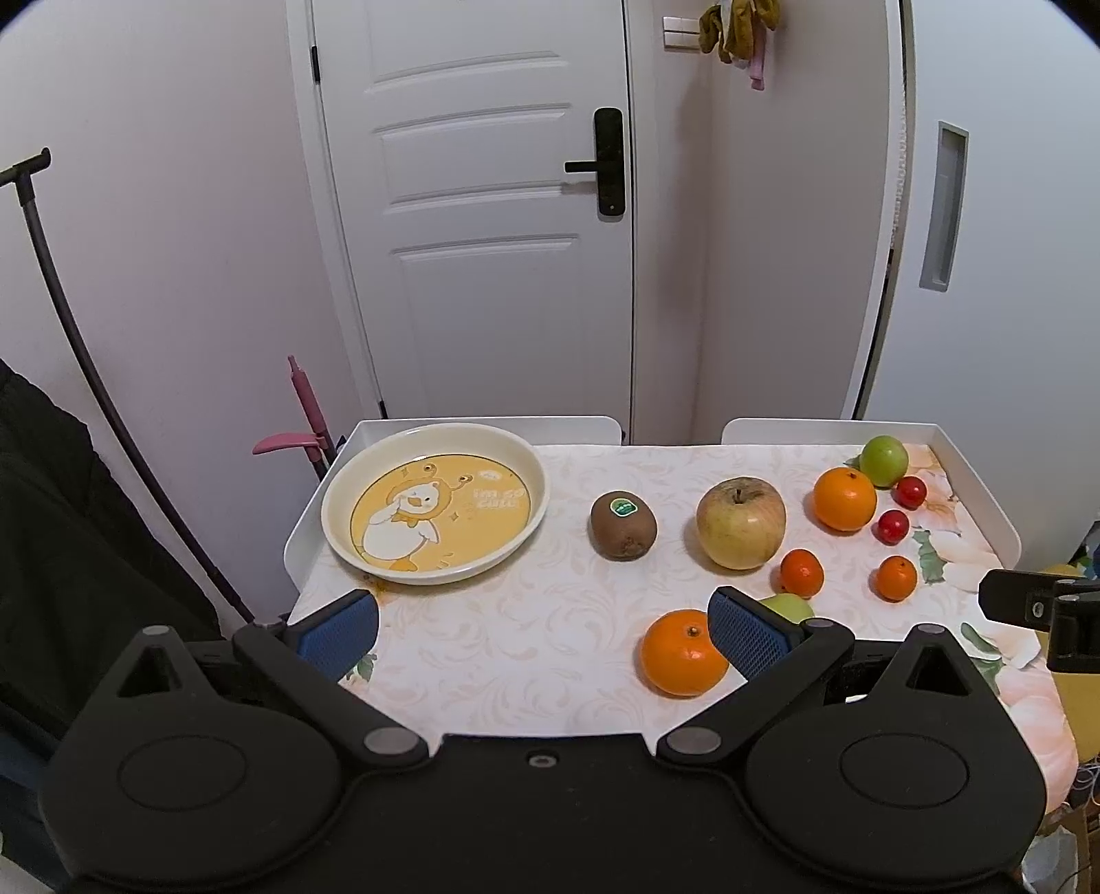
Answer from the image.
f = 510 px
Prompt: I'm curious how wide the kiwi is.
Response: It measures about 0.054 m.

Prompt: Tell me the distance from the viewpoint to the kiwi.
Response: Close to 0.390 m.

Prompt: distance camera the yellow apple
Response: About 0.353 m from the camera.

Prompt: The table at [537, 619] or the white door, which one's closer?
Response: Should be the table.

